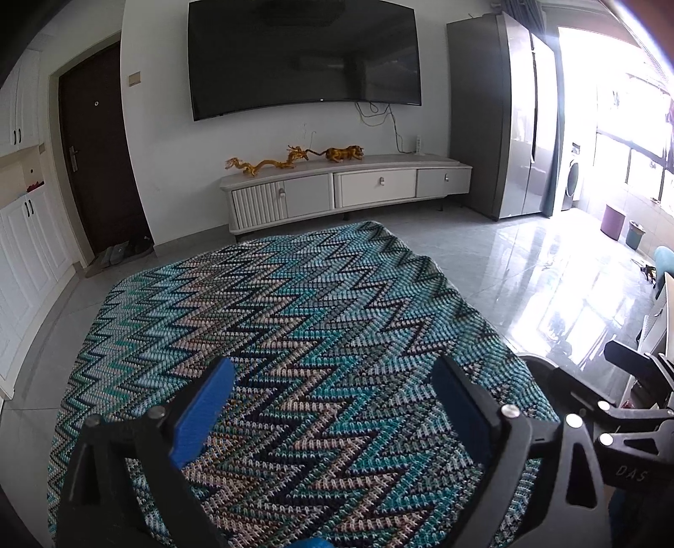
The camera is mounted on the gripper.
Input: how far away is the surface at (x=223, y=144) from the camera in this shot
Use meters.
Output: 1.30 m
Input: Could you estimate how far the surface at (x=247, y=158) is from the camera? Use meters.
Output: 1.40 m
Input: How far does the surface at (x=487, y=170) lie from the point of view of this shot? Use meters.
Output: 1.61 m
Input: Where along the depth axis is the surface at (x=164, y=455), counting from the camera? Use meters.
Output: 0.05 m
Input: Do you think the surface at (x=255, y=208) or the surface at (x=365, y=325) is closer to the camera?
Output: the surface at (x=365, y=325)
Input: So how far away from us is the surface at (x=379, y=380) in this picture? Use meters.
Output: 0.23 m
